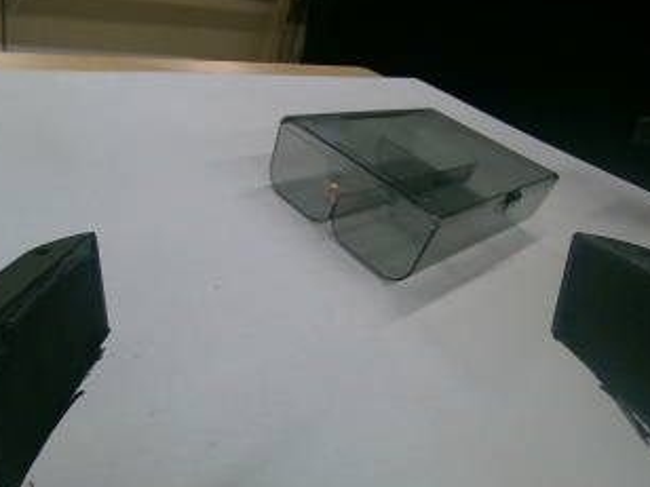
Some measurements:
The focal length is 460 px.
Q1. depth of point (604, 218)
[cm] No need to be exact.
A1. 47

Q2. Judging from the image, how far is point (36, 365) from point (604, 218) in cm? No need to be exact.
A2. 51

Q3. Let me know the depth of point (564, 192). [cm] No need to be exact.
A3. 49

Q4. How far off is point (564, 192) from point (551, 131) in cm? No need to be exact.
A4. 65

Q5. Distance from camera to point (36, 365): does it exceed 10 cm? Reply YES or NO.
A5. NO.

